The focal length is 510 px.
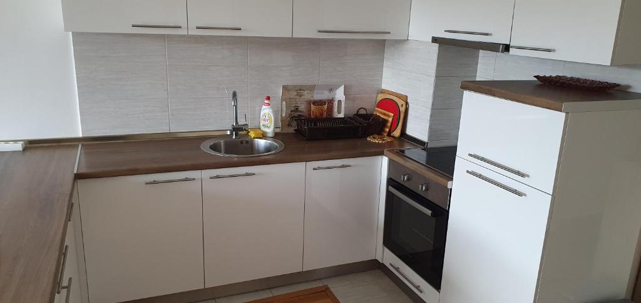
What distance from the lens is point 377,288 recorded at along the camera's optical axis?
291 cm

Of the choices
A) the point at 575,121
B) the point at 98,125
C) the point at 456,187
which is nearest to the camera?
the point at 575,121

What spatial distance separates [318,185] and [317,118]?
53cm

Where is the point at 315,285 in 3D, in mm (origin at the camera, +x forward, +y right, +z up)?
(2912, -27, -763)

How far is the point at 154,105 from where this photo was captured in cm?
281

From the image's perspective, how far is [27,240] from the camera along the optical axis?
1598 millimetres

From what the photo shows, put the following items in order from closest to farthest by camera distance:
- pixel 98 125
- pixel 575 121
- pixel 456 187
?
pixel 575 121
pixel 456 187
pixel 98 125

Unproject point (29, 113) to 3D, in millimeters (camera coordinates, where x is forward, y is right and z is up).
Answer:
(2594, -1472, 193)

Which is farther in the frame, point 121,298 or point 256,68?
point 256,68

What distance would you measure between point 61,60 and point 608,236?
2624mm

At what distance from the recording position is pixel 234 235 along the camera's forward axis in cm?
263

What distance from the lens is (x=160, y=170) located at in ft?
7.84

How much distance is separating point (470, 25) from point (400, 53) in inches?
28.5

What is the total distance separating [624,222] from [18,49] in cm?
281

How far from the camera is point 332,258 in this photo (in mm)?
2918

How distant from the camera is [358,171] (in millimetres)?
2814

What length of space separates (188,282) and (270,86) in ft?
3.90

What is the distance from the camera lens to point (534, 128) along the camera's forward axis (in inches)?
72.7

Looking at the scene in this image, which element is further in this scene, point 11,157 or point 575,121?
point 11,157

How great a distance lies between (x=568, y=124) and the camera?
1.75 metres

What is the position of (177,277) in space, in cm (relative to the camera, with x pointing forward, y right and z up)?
(260, -72, -64)

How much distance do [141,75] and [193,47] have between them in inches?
12.4

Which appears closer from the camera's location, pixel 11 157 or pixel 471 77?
pixel 11 157
